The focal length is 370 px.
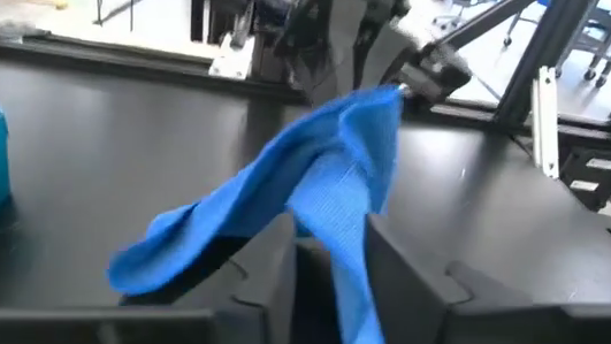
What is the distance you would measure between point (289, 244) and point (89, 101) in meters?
0.41

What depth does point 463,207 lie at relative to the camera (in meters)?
0.37

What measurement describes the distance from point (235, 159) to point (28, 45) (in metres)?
0.35

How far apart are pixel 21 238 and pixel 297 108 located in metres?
0.33

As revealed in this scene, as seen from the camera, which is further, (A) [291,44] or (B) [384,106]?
(A) [291,44]

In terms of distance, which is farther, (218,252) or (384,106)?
(218,252)

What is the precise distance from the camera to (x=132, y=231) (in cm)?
27.0

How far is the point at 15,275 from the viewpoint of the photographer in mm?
225

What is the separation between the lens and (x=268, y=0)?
0.22m

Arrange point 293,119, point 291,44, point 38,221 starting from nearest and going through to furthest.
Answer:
point 291,44 < point 38,221 < point 293,119

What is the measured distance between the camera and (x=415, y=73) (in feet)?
0.84

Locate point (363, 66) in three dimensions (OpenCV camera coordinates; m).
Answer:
(0.032, -0.060, 0.211)

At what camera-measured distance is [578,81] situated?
411.6 cm

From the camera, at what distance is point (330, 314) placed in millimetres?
244

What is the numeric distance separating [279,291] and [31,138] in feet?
1.22

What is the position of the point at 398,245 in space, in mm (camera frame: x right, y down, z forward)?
(20, 16, 82)

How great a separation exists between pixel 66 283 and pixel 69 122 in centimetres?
20.7

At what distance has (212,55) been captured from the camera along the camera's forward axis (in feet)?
1.81

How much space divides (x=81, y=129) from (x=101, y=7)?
3567 millimetres

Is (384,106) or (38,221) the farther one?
(38,221)

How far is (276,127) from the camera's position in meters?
0.44

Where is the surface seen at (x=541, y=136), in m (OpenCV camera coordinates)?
(0.309, -0.047, 0.491)

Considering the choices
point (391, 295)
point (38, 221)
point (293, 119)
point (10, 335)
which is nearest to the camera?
point (10, 335)
